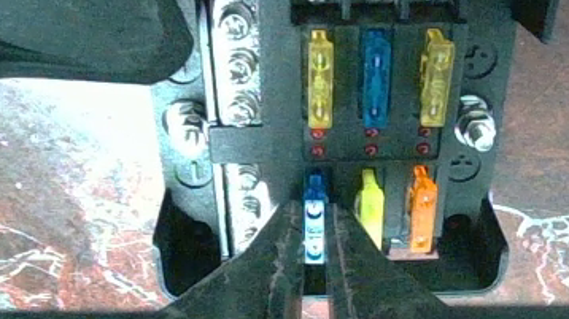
Do I correct left or right to get aligned with the yellow fuse located at <439, 49>? Tell me briefly.
Right, no doubt.
Do I correct left or right to get aligned with the blue fuse located at <375, 38>? Tell me briefly.
Right, no doubt.
Compute the distance along the gripper's forward axis from the finger tips to the yellow fuse located at <439, 49>. Use cm. Tell me briefly.
Roughly 1.4 cm ahead of the tips.
How far away along the pointing direction is the blue fuse located at <375, 38> from the gripper fingertips (cm)? Tell me briefly.
1.6 cm more.
